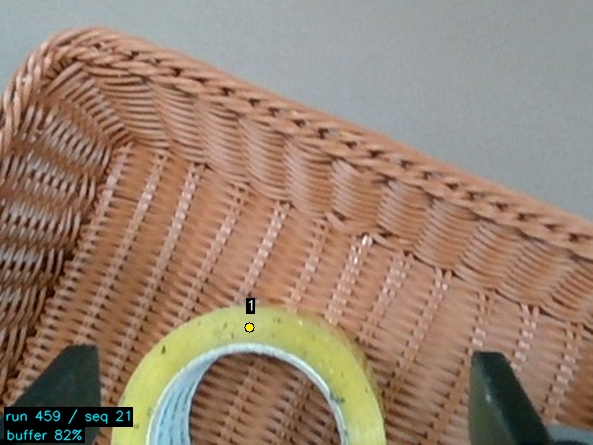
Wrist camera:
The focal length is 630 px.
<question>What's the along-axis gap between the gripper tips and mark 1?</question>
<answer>9.7 centimeters.</answer>
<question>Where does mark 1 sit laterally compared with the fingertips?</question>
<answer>Left 2.1 centimeters.</answer>
